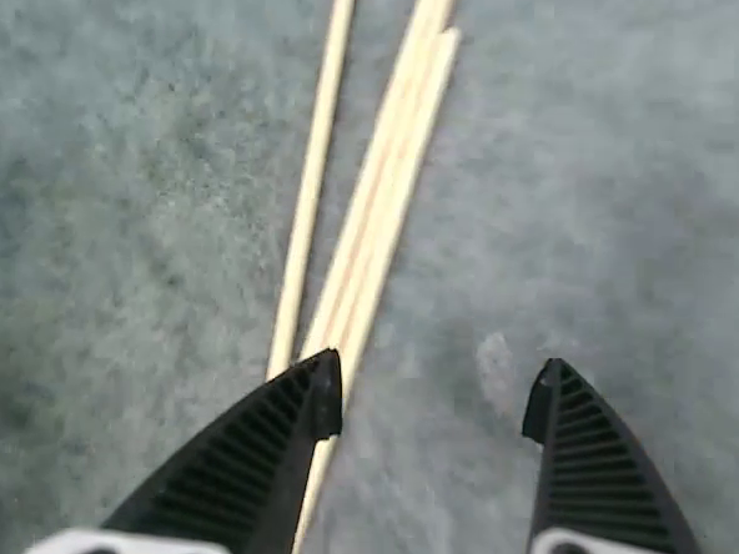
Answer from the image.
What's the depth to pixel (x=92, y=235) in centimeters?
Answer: 18 cm
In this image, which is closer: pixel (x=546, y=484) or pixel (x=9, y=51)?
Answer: pixel (x=546, y=484)
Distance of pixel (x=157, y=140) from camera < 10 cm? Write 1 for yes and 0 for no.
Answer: 0
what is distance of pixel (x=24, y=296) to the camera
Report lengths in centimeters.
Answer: 17 cm
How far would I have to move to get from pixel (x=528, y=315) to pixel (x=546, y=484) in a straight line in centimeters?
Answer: 10 cm
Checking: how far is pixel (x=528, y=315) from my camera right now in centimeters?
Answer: 18 cm
